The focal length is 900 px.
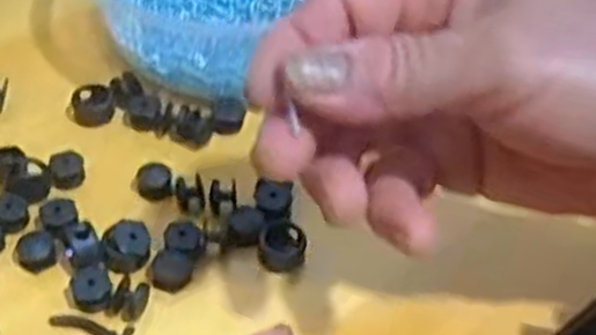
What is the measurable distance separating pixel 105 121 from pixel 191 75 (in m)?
0.04

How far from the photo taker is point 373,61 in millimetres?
235

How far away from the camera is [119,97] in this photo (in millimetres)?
366

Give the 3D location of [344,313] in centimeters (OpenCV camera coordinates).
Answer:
(1.6, 5.0, 30.5)

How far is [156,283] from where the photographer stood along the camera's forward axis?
30.5 cm

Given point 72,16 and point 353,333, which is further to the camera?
point 72,16

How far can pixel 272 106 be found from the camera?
0.24m

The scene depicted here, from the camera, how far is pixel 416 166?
273mm

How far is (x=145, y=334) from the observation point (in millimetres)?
293

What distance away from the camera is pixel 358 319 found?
11.99 inches

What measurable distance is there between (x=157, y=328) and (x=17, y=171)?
0.08m

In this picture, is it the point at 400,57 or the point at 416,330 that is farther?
the point at 416,330

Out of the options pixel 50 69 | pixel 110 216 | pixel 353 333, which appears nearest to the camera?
pixel 353 333

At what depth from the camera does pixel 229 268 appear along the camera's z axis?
31.4 centimetres

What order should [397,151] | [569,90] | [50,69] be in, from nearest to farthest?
[569,90], [397,151], [50,69]

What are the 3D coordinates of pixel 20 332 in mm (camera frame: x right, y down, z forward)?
(-92, 54, 289)

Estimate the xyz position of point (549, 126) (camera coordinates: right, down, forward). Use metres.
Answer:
(0.062, -0.010, 0.228)

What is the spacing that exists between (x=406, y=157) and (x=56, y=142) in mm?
155

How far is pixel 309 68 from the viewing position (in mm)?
233

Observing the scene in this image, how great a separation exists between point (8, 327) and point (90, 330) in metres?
0.03

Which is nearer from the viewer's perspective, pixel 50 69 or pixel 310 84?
pixel 310 84

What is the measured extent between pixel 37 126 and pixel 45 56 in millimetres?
41

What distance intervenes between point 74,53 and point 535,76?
231mm
